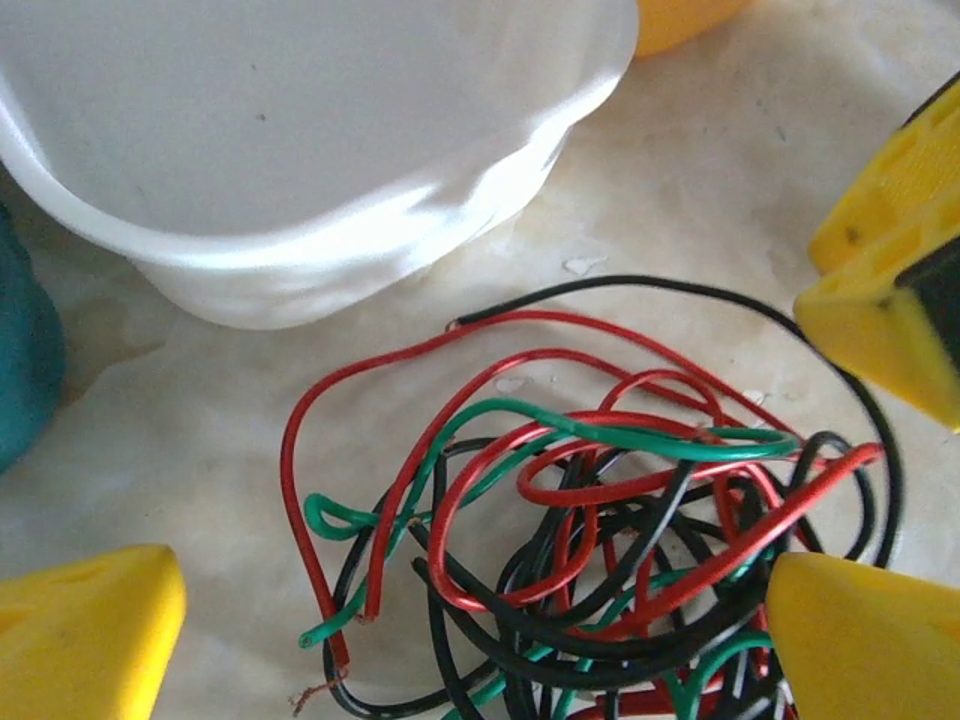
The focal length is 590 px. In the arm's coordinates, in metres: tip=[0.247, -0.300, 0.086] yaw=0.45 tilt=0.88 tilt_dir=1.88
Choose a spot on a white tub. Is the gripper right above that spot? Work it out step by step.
White tub: pixel (302, 150)
Where the gripper would land: (450, 589)
Gap right in the picture ≈ -0.049 m
Gap up in the picture ≈ 0.142 m
Picture right, in the arm's axes = (cos(yaw), sin(yaw)) = (cos(0.45), sin(0.45)) = (0.900, 0.435)
Picture up, in the arm's axes = (-sin(yaw), cos(yaw)) = (-0.435, 0.900)
Move = gap right × picture right + gap up × picture up = -0.049 × (0.900, 0.435) + 0.142 × (-0.435, 0.900) = (-0.106, 0.106) m
Target = tip + move = (0.247, -0.300) + (-0.106, 0.106) = (0.141, -0.194) m
Distance to move = √((-0.106)² + 0.106²) = 0.150 m
Lined up (within 0.02 m)? 0.150 ≥ 0.02, so no
